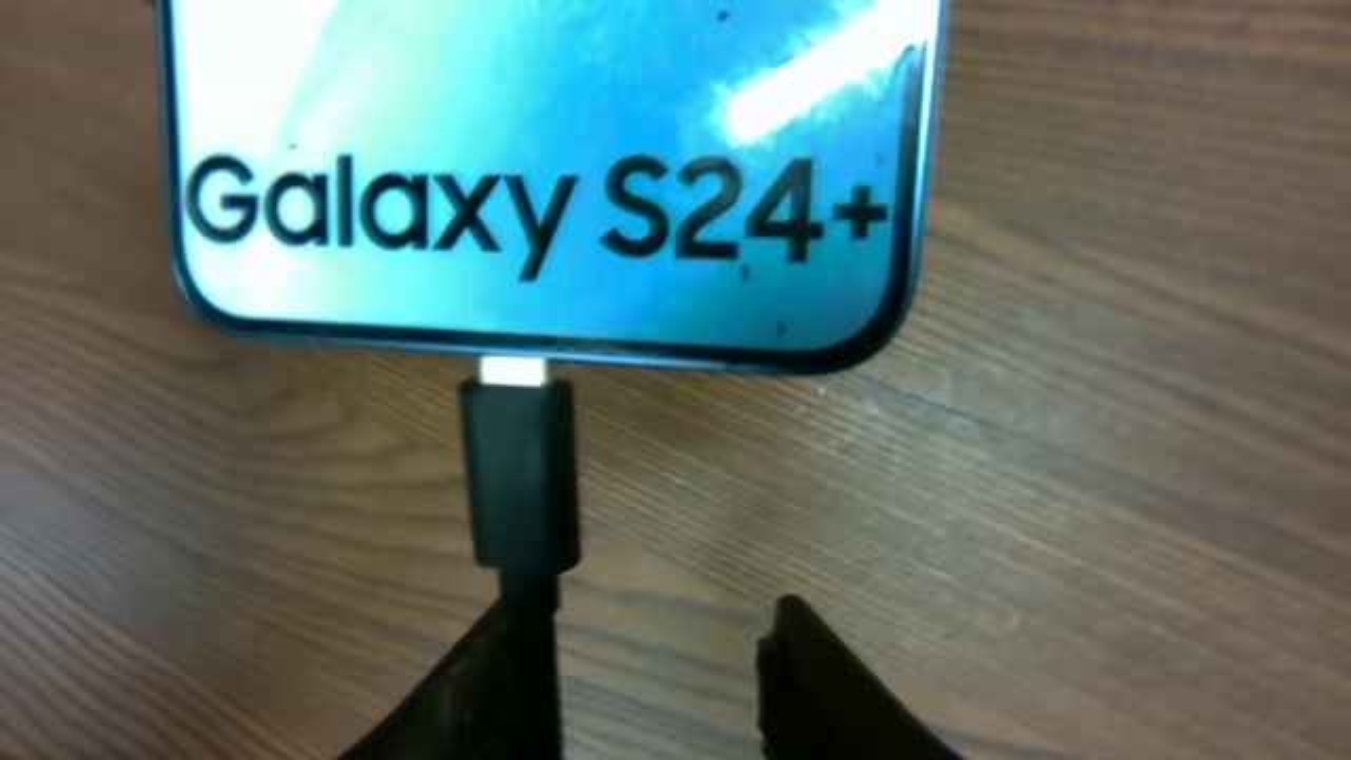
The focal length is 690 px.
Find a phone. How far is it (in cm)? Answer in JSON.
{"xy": [587, 180], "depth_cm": 6.0}
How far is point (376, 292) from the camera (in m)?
0.065
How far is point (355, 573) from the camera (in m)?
0.269
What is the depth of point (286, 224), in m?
0.066
